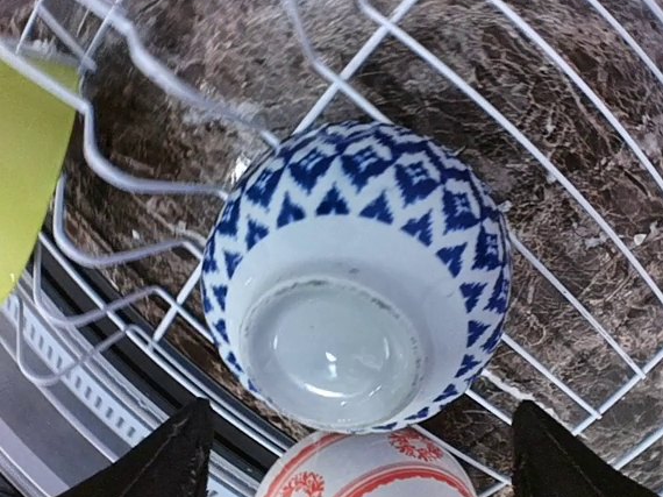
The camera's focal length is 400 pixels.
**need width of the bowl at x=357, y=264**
9.3 cm

